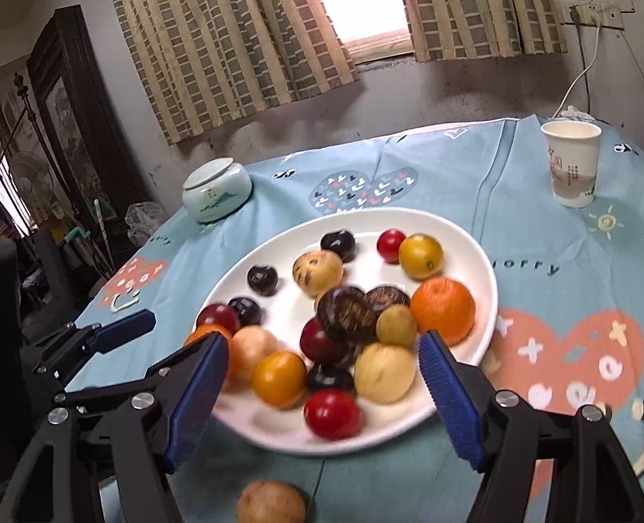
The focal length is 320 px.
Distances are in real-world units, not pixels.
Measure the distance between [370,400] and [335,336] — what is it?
0.155 feet

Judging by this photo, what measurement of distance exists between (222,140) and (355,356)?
1.282 meters

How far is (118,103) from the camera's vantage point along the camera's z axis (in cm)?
126.9

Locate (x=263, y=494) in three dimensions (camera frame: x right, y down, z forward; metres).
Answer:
(-0.032, 0.128, 0.139)

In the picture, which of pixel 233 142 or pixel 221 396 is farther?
pixel 233 142

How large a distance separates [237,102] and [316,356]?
1164 mm

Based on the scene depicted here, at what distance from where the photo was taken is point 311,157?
62.6cm

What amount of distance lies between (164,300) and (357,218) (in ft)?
0.898

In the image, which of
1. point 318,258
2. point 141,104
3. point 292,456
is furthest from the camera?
point 141,104

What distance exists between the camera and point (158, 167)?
146.2 centimetres

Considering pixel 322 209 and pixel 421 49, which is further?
pixel 421 49

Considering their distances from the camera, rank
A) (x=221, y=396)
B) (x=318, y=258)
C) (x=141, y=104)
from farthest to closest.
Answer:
(x=141, y=104) > (x=318, y=258) > (x=221, y=396)

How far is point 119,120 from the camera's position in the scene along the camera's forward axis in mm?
1338

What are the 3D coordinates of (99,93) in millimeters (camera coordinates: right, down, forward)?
(-1135, -840, 1165)

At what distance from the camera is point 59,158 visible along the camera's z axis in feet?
4.515

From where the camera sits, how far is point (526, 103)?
2.590ft

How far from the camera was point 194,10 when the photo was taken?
0.876m

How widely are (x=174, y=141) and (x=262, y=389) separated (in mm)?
1345

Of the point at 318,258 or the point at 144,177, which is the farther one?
the point at 144,177

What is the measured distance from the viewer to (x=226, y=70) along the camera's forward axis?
3.328 ft

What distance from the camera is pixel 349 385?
19.4 centimetres

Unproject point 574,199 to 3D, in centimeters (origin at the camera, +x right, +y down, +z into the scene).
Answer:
(27.1, -6.5, 26.1)

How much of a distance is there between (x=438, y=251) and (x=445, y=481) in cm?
17.4
